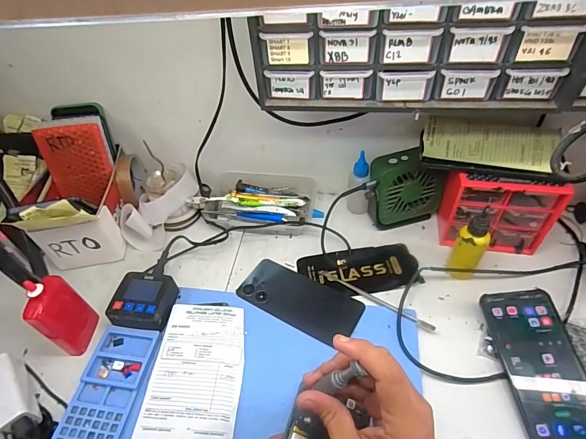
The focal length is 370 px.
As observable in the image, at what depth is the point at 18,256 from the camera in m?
0.53

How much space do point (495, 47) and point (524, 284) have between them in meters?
0.31

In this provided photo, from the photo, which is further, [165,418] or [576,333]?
[576,333]

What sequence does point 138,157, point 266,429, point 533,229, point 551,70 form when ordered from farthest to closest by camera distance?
point 138,157 → point 533,229 → point 266,429 → point 551,70

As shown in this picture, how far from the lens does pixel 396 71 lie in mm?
347

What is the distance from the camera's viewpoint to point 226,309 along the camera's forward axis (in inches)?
18.55

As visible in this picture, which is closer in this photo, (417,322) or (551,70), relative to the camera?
(551,70)

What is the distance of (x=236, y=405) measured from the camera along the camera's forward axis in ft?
1.30

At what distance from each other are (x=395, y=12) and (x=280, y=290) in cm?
34.2

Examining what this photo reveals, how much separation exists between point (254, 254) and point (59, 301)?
25.2cm

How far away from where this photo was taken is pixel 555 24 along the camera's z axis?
0.30 metres

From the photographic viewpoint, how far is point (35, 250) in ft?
1.67

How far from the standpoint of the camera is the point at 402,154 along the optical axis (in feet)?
1.69

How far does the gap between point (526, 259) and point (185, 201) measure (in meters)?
0.50

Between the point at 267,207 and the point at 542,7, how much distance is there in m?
0.40

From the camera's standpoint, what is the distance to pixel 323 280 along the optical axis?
51.2 centimetres

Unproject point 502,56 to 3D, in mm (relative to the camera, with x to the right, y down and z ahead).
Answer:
(183, -143, 326)

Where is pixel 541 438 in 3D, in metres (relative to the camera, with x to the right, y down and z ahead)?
(0.241, 0.213, 0.363)

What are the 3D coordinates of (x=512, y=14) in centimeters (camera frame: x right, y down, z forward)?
(17.7, -16.6, 30.1)

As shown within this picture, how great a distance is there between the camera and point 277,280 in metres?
0.51

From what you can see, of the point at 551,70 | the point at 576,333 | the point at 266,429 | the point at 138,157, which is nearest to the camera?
the point at 551,70

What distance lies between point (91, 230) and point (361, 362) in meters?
0.41

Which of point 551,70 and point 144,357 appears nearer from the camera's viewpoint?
point 551,70
